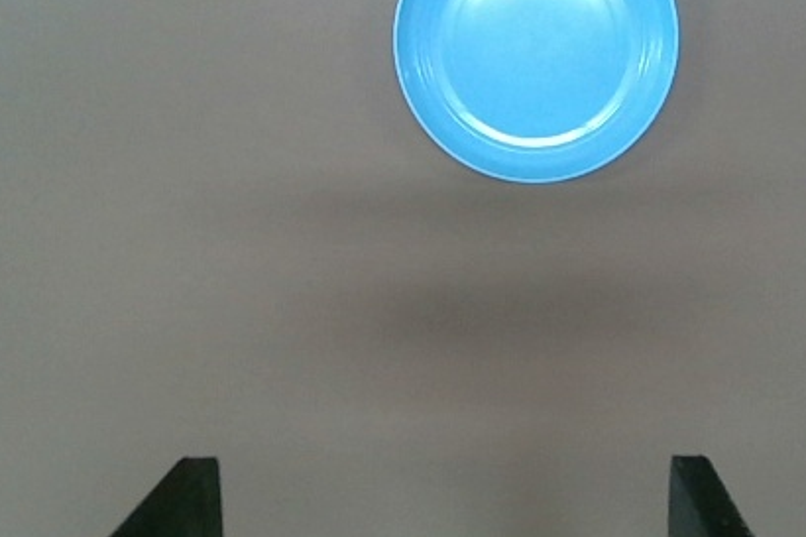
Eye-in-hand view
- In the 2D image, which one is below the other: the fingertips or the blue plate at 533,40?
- the fingertips
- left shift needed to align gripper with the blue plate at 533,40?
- no
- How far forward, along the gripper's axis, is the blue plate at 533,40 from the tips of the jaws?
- about 394 millimetres
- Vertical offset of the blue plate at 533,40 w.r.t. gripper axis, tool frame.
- up 132 millimetres
